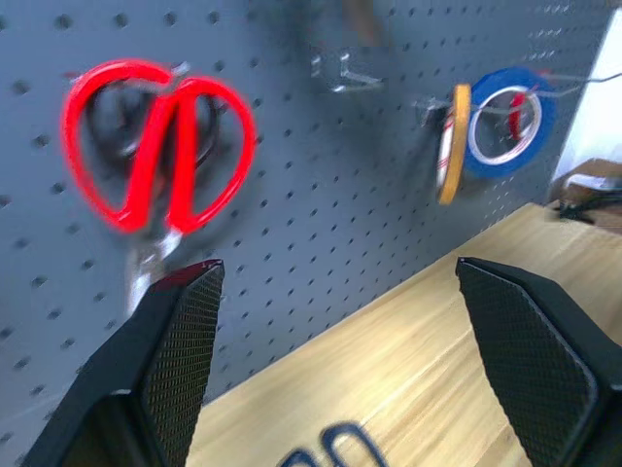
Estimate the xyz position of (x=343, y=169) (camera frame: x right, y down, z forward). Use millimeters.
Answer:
(27, -54, 316)

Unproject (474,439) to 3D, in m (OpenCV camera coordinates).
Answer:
(0.133, 0.165, 0.309)

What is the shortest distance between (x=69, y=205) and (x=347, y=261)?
0.789 feet

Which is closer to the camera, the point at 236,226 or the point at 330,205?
the point at 236,226

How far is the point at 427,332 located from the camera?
398mm

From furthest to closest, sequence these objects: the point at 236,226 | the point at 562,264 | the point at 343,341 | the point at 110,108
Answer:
the point at 562,264
the point at 343,341
the point at 236,226
the point at 110,108

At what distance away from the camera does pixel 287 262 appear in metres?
0.321

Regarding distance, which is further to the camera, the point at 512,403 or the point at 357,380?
the point at 357,380

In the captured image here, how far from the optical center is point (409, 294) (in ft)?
1.449

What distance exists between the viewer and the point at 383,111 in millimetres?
317

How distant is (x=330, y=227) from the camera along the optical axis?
337 mm

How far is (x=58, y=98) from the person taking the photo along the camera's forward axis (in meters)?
0.176

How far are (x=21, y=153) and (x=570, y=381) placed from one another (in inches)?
8.63

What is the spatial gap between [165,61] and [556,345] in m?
0.210

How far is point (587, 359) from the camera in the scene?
61mm

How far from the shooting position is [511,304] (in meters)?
0.081

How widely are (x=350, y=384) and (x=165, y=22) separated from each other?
1.009 ft

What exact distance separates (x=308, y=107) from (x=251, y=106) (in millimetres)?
46

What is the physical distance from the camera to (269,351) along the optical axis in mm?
354

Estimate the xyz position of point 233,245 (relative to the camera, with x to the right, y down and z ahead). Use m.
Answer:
(-0.056, 0.007, 0.278)

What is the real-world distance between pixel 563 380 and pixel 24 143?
218mm

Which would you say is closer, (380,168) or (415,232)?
(380,168)

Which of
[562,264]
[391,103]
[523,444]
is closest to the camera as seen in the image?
[523,444]
